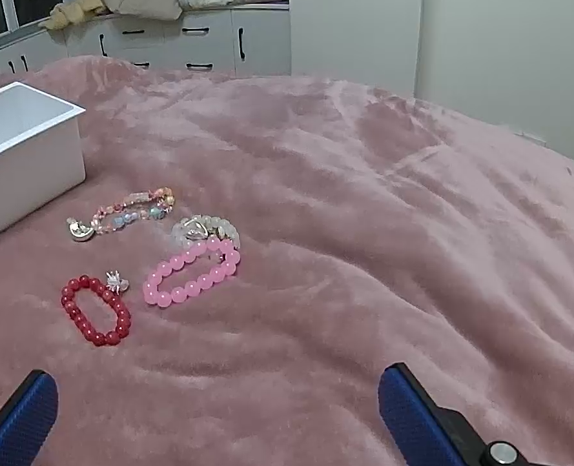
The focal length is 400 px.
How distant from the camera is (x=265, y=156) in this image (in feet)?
1.381

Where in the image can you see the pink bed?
(381, 279)

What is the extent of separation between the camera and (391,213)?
0.339m

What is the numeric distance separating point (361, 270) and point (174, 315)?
0.482 ft

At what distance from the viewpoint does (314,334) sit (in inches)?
10.02

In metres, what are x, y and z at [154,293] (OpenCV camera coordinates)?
(-0.101, 0.046, 0.289)

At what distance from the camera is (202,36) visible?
4.989 feet

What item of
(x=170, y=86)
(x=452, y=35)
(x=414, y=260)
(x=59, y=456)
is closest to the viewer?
(x=59, y=456)

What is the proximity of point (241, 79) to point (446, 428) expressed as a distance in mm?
710

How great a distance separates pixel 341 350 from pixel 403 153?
0.871 feet

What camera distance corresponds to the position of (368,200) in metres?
0.353

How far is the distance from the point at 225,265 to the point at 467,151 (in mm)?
334

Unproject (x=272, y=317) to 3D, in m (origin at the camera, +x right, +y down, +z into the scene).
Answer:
(-0.009, 0.057, 0.267)

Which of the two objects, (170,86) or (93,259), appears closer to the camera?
(93,259)

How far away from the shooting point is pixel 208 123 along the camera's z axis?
20.01 inches

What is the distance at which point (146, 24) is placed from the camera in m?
1.561

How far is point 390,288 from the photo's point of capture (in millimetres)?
293

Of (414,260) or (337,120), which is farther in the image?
(337,120)
